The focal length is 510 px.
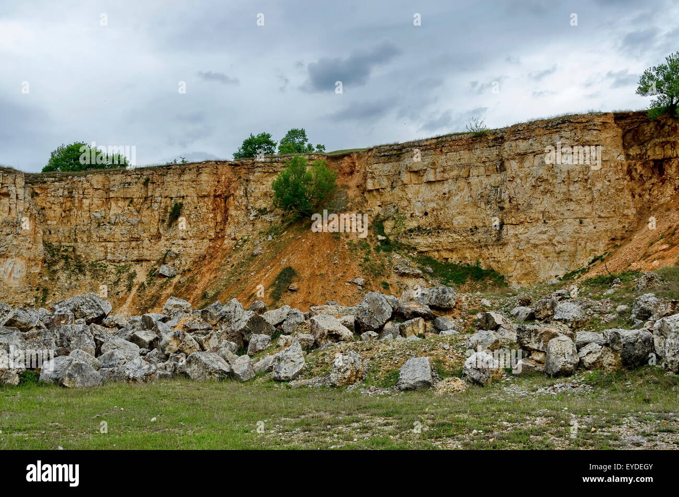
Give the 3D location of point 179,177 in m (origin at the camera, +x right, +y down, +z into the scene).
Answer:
(-15.13, -6.71, 48.41)

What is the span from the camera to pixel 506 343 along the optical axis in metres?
17.2

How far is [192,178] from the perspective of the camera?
4822cm

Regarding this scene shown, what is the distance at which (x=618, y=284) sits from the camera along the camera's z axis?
2416cm

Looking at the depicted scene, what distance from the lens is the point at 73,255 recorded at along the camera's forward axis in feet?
152

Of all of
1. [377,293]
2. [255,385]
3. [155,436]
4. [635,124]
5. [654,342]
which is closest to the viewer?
[155,436]

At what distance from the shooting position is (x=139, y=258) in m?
47.0

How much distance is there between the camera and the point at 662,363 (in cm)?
1271

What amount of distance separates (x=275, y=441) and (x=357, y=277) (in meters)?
30.0

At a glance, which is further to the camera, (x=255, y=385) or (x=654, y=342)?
(x=255, y=385)

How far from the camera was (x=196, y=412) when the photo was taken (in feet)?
41.8

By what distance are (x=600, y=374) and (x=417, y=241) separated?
29.6m

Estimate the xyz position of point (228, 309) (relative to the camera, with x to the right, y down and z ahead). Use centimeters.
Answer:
(-578, 316, 2669)

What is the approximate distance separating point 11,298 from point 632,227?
48.6m

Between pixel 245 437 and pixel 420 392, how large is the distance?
6.09 metres

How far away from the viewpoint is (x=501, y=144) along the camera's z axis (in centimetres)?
4134

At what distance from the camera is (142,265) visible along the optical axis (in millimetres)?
46719

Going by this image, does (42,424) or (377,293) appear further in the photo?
(377,293)

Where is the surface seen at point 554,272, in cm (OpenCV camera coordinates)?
(1566, 171, 3731)

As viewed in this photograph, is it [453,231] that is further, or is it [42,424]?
[453,231]

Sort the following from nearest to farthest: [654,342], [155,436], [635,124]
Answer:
1. [155,436]
2. [654,342]
3. [635,124]

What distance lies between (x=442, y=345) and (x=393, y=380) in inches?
104

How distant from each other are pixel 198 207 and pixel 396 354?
35047 mm
